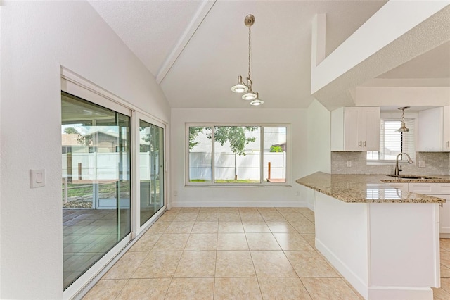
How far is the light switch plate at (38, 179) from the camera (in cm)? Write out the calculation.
Edge pixels: (37, 169), (37, 187)
True size ~ 12.6 cm
Size in the image = 187 - 169 = 18 px
Focal length ~ 200 px
Depth = focal length * true size / size in the image = 200 * 12.6 / 18 = 140.0 cm
